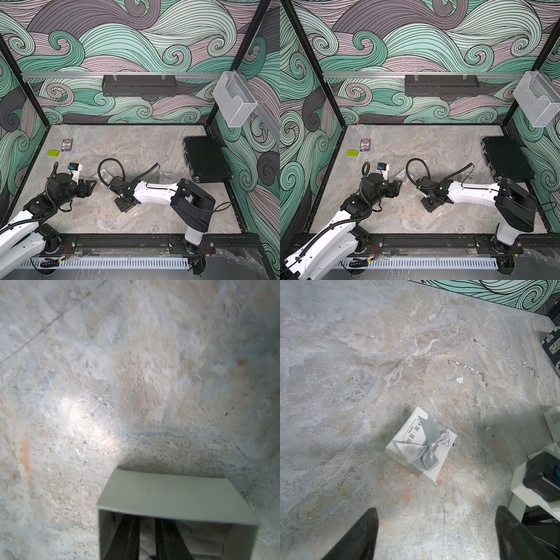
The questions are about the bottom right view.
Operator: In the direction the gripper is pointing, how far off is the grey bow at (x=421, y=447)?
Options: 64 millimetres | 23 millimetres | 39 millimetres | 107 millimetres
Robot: 107 millimetres
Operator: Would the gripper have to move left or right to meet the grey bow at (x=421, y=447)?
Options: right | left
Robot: left
